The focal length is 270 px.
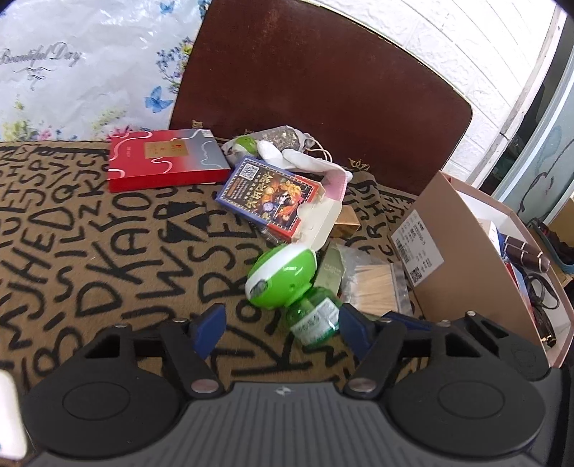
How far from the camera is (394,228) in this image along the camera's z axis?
13.44 inches

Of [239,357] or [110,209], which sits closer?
[239,357]

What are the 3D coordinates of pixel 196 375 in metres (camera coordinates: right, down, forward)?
(-0.023, 0.035, 0.063)

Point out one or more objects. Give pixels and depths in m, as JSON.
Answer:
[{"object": "green bottle", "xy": [283, 284], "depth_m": 0.188}]

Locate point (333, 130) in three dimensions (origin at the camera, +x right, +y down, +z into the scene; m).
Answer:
(0.079, -0.174, 0.381)

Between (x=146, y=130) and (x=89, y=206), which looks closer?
(x=89, y=206)

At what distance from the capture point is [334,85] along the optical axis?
12.85 inches

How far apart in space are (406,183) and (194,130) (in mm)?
405

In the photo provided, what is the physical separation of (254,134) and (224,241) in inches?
5.71

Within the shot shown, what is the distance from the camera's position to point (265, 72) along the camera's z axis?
0.298 m

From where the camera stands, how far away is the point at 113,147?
255 mm

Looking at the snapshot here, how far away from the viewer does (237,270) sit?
0.238m

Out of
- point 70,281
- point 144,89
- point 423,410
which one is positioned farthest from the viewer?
point 144,89

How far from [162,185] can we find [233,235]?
0.097 meters

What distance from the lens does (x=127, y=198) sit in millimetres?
240

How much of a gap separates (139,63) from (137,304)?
0.288m

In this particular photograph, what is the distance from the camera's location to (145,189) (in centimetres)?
25.5

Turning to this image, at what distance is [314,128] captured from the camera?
0.374 metres
